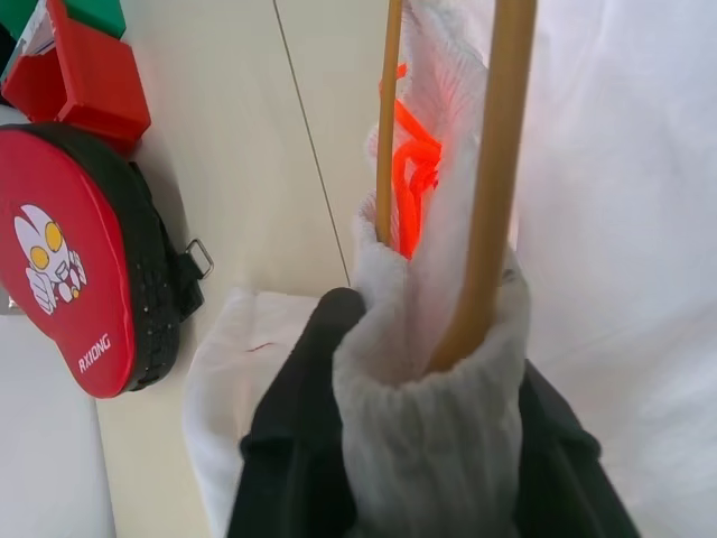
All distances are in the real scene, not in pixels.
Between the spot at column 240, row 369 and the spot at column 173, row 185, what's the distance?
approx. 0.259 m

Along the viewing direction, how far away is the spot at column 679, row 131?
approx. 0.172 m

Between the spot at column 186, row 281 and the spot at column 441, row 53, which is further from where the shot was taken?
the spot at column 186, row 281

